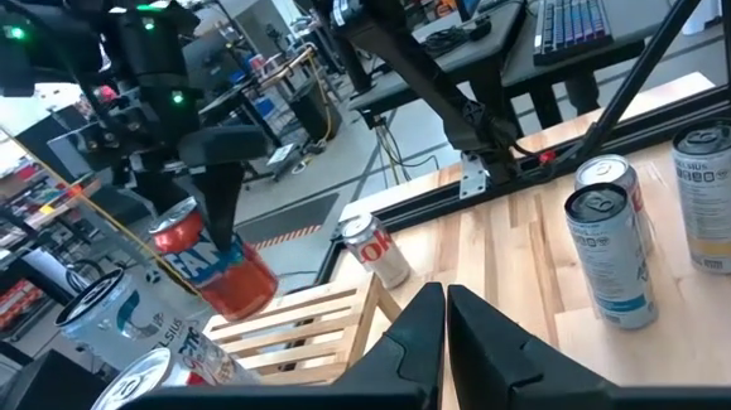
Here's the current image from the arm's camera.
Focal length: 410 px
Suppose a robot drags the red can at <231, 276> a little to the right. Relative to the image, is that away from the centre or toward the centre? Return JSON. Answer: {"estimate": "toward the centre"}
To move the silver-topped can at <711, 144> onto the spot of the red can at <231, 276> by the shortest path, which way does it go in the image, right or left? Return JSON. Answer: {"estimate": "left"}
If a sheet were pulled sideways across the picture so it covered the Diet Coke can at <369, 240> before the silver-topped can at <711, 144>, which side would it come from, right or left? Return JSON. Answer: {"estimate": "left"}
